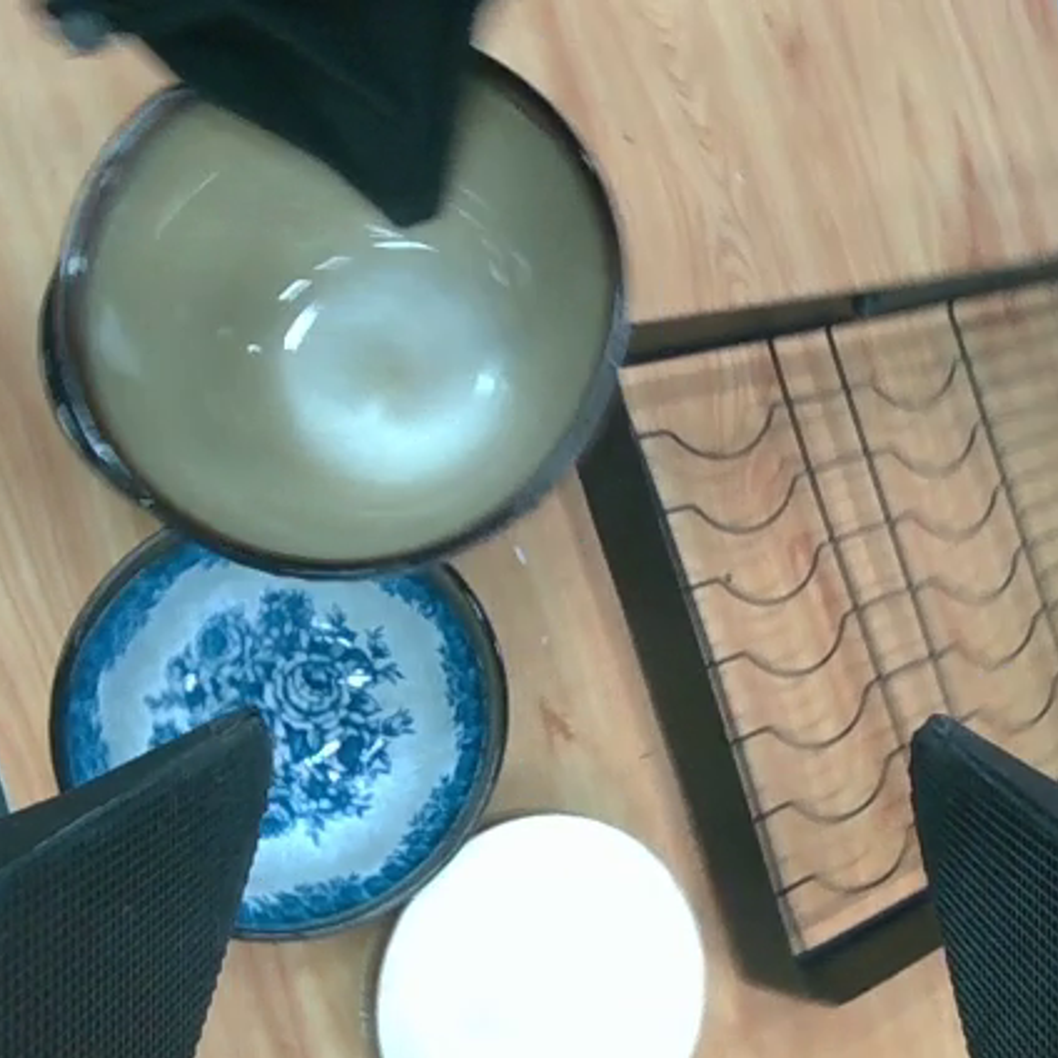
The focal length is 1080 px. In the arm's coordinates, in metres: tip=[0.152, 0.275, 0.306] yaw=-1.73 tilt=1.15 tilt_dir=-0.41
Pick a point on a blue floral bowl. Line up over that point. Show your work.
Blue floral bowl: at (363, 667)
Spot straight below the gripper: (239, 792)
Offset right in the image: about 0.026 m
Offset up in the image: about 0.040 m
Image right, in the arm's axes = (cos(yaw), sin(yaw)) = (cos(-1.73), sin(-1.73)) = (-0.159, -0.987)
Image up, in the arm's axes = (-sin(yaw), cos(yaw)) = (0.987, -0.159)
Move = offset right * image right + offset up * image up = 0.026 * (-0.159, -0.987) + 0.040 * (0.987, -0.159) = (0.035, -0.032) m
Target = tip + move = (0.152, 0.275) + (0.035, -0.032) = (0.187, 0.243) m
Distance to move = sqrt(0.035^2 + (-0.032)^2) = 0.047 m
Lined up to begin with (within 0.02 m)? 0.047 >= 0.02, so no
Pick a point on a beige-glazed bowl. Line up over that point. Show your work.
Beige-glazed bowl: at (333, 375)
Spot straight below the gripper: (239, 792)
Offset right in the image: about -0.016 m (measured parallel to the ground, though from here the point appears right of the landing spot)
Offset up in the image: about 0.090 m
Image right, in the arm's axes = (cos(yaw), sin(yaw)) = (cos(-1.73), sin(-1.73)) = (-0.159, -0.987)
Image up, in the arm's axes = (-sin(yaw), cos(yaw)) = (0.987, -0.159)
Move = offset right * image right + offset up * image up = -0.016 * (-0.159, -0.987) + 0.090 * (0.987, -0.159) = (0.091, 0.001) m
Target = tip + move = (0.152, 0.275) + (0.091, 0.001) = (0.243, 0.276) m
Distance to move = sqrt(0.091^2 + 0.001^2) = 0.091 m
Lined up to begin with (within 0.02 m)? 0.091 >= 0.02, so no
